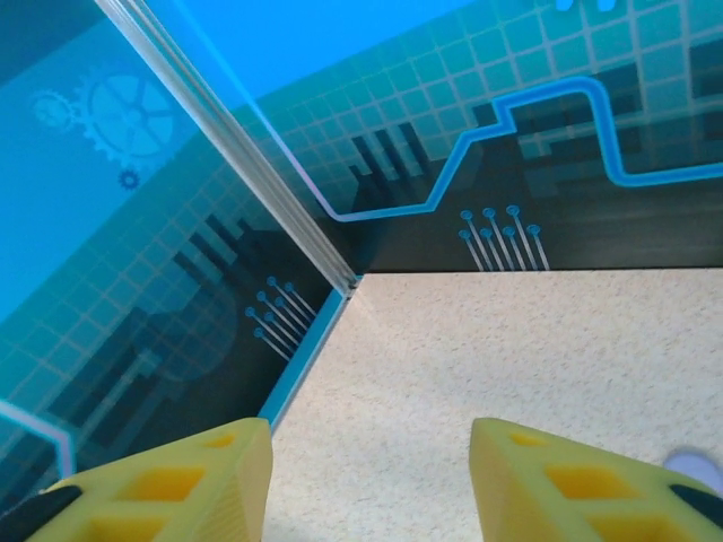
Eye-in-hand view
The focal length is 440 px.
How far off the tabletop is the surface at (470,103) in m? Its height is 0.297 metres.
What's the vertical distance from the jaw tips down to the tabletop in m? I'd estimate 0.449 metres.
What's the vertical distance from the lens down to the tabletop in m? It's 0.525 metres up.
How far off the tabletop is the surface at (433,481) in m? Its height is 0.000 metres.
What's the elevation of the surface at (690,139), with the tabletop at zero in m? It's 0.192 metres up.
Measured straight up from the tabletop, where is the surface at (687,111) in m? Its height is 0.226 metres.
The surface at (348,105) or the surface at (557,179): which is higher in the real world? The surface at (348,105) is higher.
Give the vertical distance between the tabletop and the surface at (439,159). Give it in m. It's 0.229 metres up.
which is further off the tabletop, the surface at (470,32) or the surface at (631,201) The surface at (470,32) is higher.
